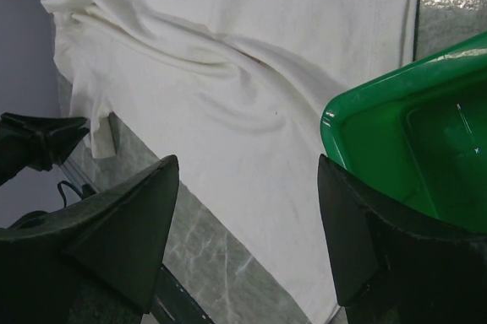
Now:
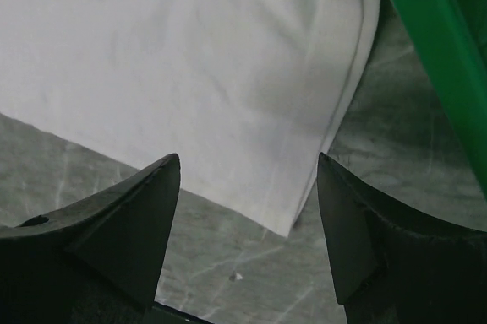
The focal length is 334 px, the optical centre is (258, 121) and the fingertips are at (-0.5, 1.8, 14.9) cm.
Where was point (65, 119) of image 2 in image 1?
[205, 190]
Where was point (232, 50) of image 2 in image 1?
[304, 189]
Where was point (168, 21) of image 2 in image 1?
[272, 160]
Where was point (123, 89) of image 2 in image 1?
[240, 188]
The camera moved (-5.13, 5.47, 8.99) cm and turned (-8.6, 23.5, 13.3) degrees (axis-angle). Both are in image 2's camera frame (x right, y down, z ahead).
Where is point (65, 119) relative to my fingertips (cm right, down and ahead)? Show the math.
Match in image 1: (205, 190)
Lens distortion: small
With the camera's turn undone = (205, 190) rotated by (8.6, -23.5, -13.3) degrees = (65, 174)
Disparity in y = 174 - 119 = 55 px
Pixels from centre = 174 - 121 = 53 px
Depth = (focal length × move down - pixels from centre × move ahead) / disparity = (334 × 5.47 - 53 × 8.99) / 55 = (1826.98 - 476.47) / 55 = 1350.51 / 55 = 24.6 cm
Right of the camera ≈ -14.4 cm
Down from the camera ≈ -0.2 cm
Offset = (right, down, depth) - fingertips = (-14.4, -0.2, 24.6) - (-0.5, 1.8, 14.9) = (-13.9, -2.0, 9.7) cm
Between the fingers? no
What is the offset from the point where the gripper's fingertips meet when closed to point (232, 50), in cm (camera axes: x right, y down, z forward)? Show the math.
Match in image 1: (304, 189)
Lens distortion: small
With the camera's turn undone = (304, 189) rotated by (8.6, -23.5, -13.3) degrees = (175, 142)
Disparity in y = 142 - 50 = 92 px
Pixels from centre = 142 - 121 = 21 px
Depth = (focal length × move down - pixels from centre × move ahead) / disparity = (334 × 5.47 - 21 × 8.99) / 92 = (1826.98 - 188.79) / 92 = 1638.19 / 92 = 17.8 cm
Right of the camera = (x - centre x) × depth / focal length = (232 - 258) × 17.8 / 334 = -1.4 cm
Down from the camera = (y - centre y) × depth / focal length = (50 - 121) × 17.8 / 334 = -3.8 cm
Offset = (right, down, depth) - fingertips = (-1.4, -3.8, 17.8) - (-0.5, 1.8, 14.9) = (-0.9, -5.6, 2.9) cm
Between the fingers? no
